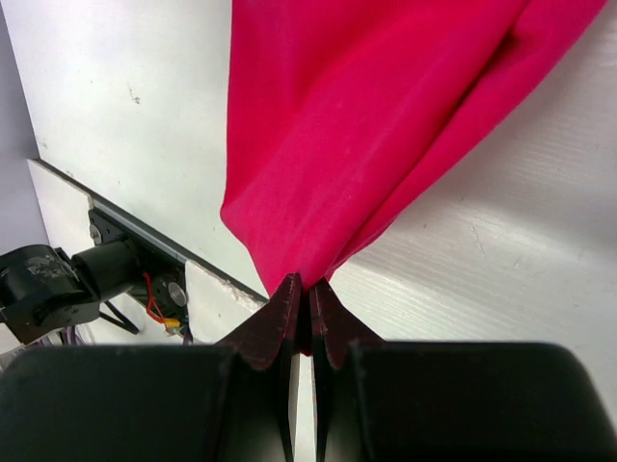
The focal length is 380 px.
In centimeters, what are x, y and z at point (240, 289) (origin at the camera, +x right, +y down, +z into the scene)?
(-6.1, 5.6, 35.8)

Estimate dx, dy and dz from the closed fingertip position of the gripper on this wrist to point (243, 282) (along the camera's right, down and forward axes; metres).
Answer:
(-0.056, 0.028, 0.199)

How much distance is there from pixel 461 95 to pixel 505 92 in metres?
0.017

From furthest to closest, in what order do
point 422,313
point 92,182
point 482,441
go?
1. point 92,182
2. point 422,313
3. point 482,441

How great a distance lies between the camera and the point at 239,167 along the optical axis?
10.55 inches

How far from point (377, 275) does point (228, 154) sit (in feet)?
0.435

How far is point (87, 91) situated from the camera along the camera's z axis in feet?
1.346

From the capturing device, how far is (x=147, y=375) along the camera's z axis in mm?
32

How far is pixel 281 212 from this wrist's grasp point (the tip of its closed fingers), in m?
0.086

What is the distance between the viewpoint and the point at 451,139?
0.502ft

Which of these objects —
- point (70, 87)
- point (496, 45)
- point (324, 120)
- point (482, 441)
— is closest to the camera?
point (482, 441)

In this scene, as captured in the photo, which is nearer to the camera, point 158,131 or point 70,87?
point 158,131

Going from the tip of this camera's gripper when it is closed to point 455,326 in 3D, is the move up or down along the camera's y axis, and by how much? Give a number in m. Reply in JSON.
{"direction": "down", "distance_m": 0.038}

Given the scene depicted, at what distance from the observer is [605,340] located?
181mm

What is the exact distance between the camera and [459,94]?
0.498 feet

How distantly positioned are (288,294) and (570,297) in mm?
152

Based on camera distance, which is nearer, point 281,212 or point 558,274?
point 558,274

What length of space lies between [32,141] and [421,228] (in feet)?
2.023

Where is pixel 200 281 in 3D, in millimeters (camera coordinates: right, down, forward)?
(-109, 54, 393)

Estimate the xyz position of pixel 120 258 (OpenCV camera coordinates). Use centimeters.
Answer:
(-20.9, 3.3, 42.9)

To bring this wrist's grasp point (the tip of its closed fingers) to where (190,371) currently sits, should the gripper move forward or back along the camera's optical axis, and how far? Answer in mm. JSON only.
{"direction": "back", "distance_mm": 117}

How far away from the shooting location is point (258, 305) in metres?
0.346

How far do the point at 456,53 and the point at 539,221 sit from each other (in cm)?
9.1

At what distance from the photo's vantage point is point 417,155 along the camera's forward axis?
155 millimetres

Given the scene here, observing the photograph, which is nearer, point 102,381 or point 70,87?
point 102,381

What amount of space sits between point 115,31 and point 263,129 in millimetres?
206

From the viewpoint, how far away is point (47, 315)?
35.8 cm
